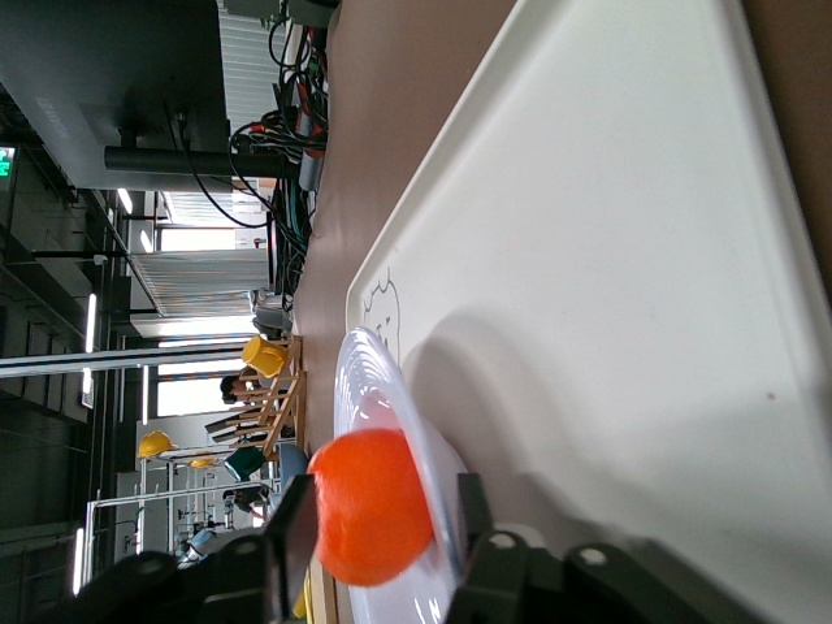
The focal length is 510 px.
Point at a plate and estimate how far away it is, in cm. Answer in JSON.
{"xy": [365, 389], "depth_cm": 28.3}
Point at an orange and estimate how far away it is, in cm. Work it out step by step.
Pixel: (373, 516)
Opposite edges: (349, 434), (383, 581)
Size in pixels = √((383 - 349)² + (581 - 434)²) = 151 px
Actual size ≈ 6.4 cm
Distance from the camera = focal length · actual size / size in pixels = 510 · 6.4 / 151 = 21.6 cm
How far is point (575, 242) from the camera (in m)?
0.14
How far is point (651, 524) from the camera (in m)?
0.12
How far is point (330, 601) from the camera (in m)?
0.71
